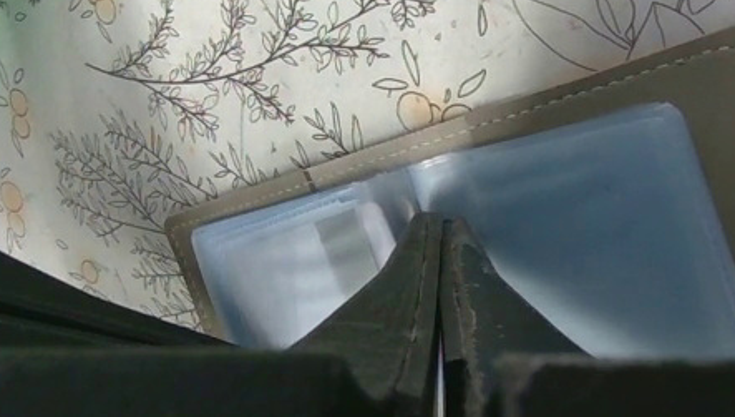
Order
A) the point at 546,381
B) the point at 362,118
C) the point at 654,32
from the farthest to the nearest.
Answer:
the point at 362,118 > the point at 654,32 > the point at 546,381

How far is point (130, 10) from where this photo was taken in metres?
0.196

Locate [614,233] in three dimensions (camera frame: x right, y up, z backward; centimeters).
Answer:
(4.7, -0.5, -13.2)

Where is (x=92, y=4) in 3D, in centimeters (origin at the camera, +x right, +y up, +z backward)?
(-7.6, 5.7, -20.4)

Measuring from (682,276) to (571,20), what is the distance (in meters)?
0.051

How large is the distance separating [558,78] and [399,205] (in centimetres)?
4.7

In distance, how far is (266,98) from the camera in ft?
0.577

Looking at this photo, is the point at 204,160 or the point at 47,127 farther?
the point at 47,127

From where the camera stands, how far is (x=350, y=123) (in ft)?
0.535

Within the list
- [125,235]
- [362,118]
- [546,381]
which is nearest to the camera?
[546,381]

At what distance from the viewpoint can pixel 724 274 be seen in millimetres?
123

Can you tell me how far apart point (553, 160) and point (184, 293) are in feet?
0.409

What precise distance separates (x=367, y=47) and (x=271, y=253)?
0.195 ft

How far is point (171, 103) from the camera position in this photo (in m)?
0.196

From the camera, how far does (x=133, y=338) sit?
175 millimetres

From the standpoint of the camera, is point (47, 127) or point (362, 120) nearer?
point (362, 120)

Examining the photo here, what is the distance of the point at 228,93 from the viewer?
18.3 centimetres

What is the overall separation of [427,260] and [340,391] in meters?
0.078

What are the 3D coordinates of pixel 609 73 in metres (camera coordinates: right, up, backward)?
(0.044, 0.024, -0.125)

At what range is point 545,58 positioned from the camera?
0.131 meters

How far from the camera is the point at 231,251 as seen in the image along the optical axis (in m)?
0.194

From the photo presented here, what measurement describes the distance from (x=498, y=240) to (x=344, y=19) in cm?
5.8
